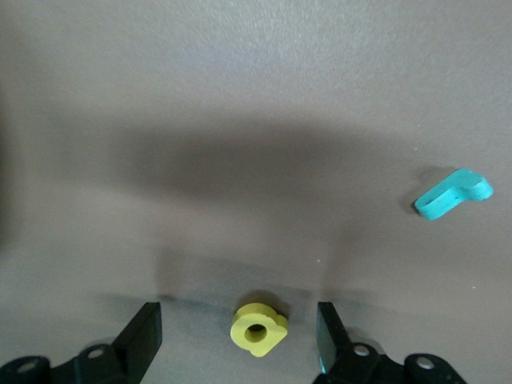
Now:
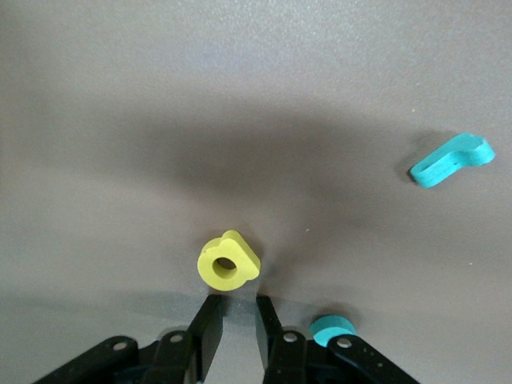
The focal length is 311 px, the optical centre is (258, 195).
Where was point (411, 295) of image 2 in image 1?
[418, 318]
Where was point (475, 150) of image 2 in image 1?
[475, 187]
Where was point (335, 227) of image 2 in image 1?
[344, 256]
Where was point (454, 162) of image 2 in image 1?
[456, 197]
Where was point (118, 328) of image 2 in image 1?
hidden
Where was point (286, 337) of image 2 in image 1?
on the gripper
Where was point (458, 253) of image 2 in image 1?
[461, 278]
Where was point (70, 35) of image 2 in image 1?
[94, 86]
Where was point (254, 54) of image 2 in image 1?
[266, 101]
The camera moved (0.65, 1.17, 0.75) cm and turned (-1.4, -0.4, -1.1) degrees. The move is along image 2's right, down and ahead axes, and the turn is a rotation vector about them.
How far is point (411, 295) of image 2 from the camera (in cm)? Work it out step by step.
Same point in image 1: (418, 318)
Lens distortion: small
With the camera's turn undone = (418, 318) rotated by (1.4, 0.4, 1.1) degrees = (417, 313)
Shift in y = 313 − 295 = 18 px
Pixels from centre = 313 − 195 = 118 px
Depth = (focal length × move down − pixels from centre × move ahead) / shift = (311 × 1.17 − 118 × 0.75) / 18 = (363.87 − 88.5) / 18 = 275.37 / 18 = 15.3 cm
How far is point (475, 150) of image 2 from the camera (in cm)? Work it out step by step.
Same point in image 1: (475, 187)
Lens distortion: small
With the camera's turn undone = (475, 187) rotated by (1.4, 0.4, 1.1) degrees = (479, 184)
Shift in y = 184 − 150 = 34 px
Pixels from centre = 184 − 195 = -11 px
Depth = (focal length × move down − pixels from centre × move ahead) / shift = (311 × 1.17 − (-11) × 0.75) / 34 = (363.87 − (-8.25)) / 34 = 372.12 / 34 = 10.9 cm
